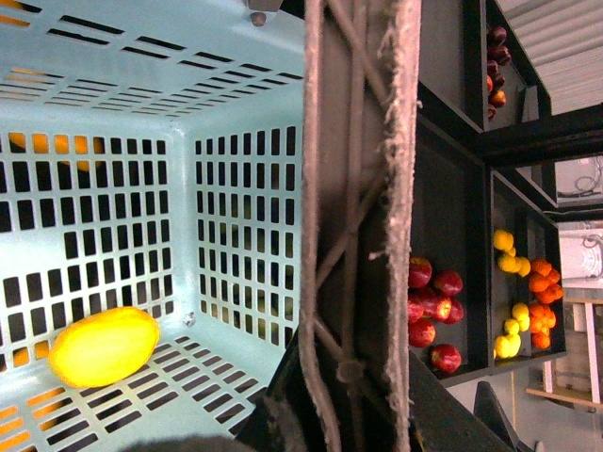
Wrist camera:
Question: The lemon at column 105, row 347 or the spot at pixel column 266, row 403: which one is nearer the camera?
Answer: The spot at pixel column 266, row 403.

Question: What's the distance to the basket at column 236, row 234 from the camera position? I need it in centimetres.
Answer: About 32.7 cm.

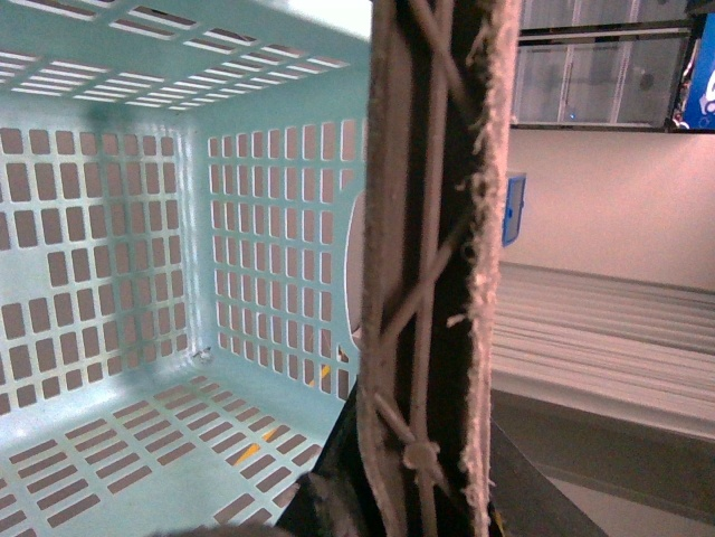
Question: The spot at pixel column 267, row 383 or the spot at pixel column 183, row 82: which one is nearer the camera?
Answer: The spot at pixel column 183, row 82.

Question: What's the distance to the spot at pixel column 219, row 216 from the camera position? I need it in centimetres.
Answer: About 34.9 cm.

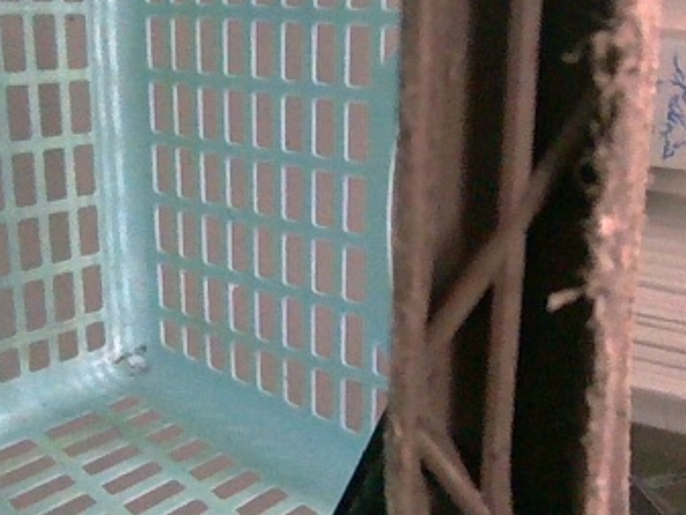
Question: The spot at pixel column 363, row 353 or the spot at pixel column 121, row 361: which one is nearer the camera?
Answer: The spot at pixel column 363, row 353.

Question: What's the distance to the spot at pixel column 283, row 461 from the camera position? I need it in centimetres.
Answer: About 34.3 cm.

